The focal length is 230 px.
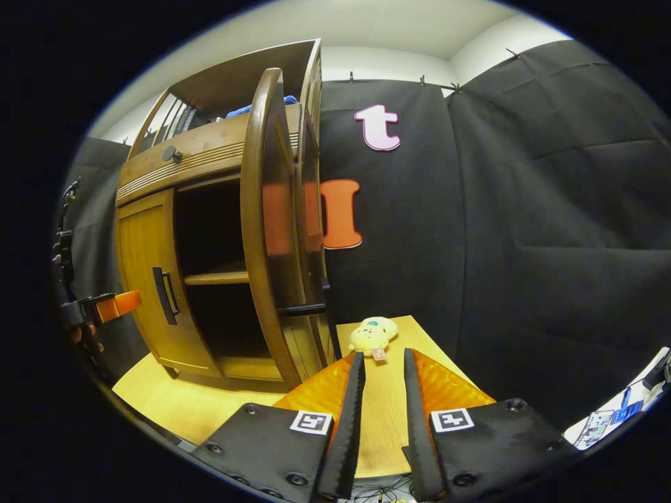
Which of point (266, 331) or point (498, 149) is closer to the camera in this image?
point (266, 331)

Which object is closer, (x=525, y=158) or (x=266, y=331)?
(x=266, y=331)

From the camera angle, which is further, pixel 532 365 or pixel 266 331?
pixel 532 365

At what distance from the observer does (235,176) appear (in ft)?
1.308

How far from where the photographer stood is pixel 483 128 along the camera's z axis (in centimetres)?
67.9

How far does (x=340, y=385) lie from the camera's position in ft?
0.300

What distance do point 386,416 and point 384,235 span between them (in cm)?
81.2

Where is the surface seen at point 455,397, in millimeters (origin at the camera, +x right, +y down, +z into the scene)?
(47, 72, 65)

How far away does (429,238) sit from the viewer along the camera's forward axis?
949 millimetres

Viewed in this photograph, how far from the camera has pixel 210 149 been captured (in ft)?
1.231

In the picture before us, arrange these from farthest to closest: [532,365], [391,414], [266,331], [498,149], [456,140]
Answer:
[456,140] > [498,149] > [532,365] > [391,414] > [266,331]

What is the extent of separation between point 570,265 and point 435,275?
0.631 m

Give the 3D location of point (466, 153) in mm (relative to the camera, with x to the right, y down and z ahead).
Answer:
(589, -541, 816)

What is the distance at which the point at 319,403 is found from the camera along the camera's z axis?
0.248 feet

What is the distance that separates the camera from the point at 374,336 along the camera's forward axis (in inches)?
27.89

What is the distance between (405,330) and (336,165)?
2.904ft

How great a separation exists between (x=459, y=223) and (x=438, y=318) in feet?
1.798

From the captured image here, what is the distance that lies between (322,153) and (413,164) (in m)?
0.424

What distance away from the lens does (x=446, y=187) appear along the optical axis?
2.965 ft

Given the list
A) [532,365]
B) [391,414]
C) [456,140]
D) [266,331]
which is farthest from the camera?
[456,140]

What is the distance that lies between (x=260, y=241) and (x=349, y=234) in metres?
0.893

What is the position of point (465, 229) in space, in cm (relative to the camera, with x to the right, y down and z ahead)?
(60.3, -12.3, 90.3)

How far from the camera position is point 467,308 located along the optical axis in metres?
0.897
